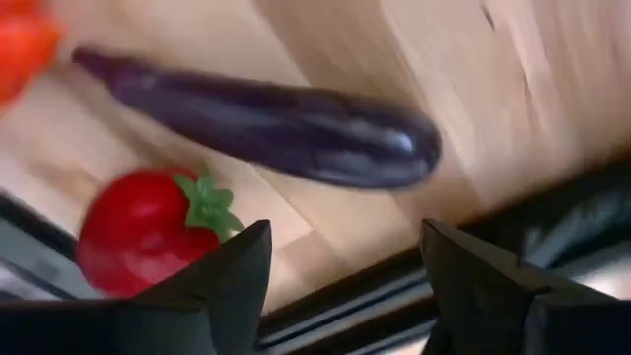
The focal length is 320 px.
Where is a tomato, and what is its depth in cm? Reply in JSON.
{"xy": [159, 221], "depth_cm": 14.0}
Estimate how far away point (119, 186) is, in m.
0.14
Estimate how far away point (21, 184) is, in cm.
18.5
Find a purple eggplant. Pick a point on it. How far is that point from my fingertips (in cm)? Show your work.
Where the fingertips would meet: pixel (352, 234), depth ≈ 10.9 cm
Purple eggplant: pixel (342, 139), depth ≈ 13.3 cm
Ahead = object depth - fingertip depth = 13.3 - 10.9 = 2.4 cm
Right of the fingertips ≈ -0.2 cm
Down from the fingertips ≈ -3.5 cm
Distance = sqrt(ahead^2 + right^2 + down^2) = sqrt(2.4^2 + (-0.2)^2 + (-3.5)^2) = 4.2 cm
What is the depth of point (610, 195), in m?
0.17
